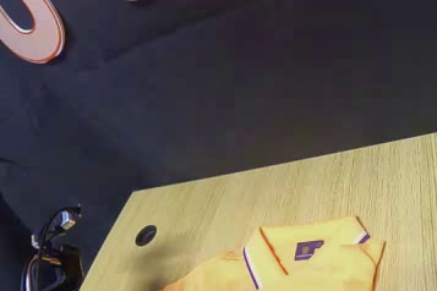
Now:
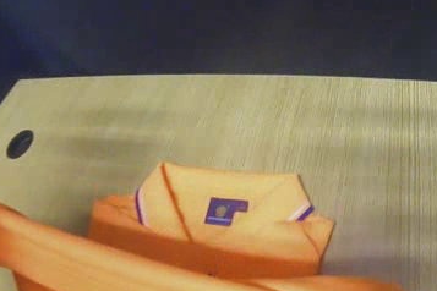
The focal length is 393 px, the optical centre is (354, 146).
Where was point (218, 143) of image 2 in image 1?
[299, 207]
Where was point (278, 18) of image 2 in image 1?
[319, 111]
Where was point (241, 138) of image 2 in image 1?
[315, 201]
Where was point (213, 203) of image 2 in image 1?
[299, 246]
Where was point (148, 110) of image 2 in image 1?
[244, 195]
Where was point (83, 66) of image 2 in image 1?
[185, 172]
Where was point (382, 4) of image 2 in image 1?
[383, 83]
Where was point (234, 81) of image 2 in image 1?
[303, 163]
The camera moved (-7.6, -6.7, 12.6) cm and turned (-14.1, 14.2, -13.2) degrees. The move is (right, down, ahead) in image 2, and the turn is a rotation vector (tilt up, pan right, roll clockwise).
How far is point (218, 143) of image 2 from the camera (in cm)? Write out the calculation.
Same point in image 1: (299, 207)
Lens distortion: too large to triangulate
Depth by eye ~ 41.0 cm
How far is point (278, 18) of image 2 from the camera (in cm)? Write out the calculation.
Same point in image 1: (319, 111)
Lens distortion: too large to triangulate
Depth by eye ~ 38.1 cm
